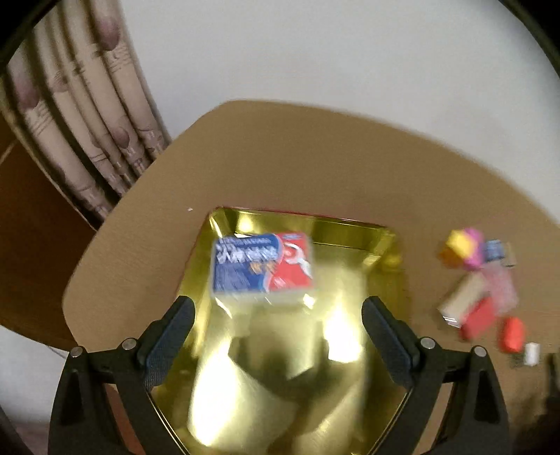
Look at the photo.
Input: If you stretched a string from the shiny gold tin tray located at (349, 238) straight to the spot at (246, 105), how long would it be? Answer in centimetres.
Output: 40.9 centimeters
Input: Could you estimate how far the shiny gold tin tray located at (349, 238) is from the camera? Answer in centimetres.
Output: 21.0 centimeters
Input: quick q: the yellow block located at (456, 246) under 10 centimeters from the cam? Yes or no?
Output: no
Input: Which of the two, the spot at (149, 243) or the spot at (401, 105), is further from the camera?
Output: the spot at (401, 105)
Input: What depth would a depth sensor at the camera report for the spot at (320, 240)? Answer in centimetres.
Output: 22.2 centimeters
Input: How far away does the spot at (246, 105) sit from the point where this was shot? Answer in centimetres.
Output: 43.2 centimeters
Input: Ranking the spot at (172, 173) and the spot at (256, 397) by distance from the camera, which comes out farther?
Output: the spot at (172, 173)
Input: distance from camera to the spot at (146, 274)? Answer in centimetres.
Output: 22.1 centimeters
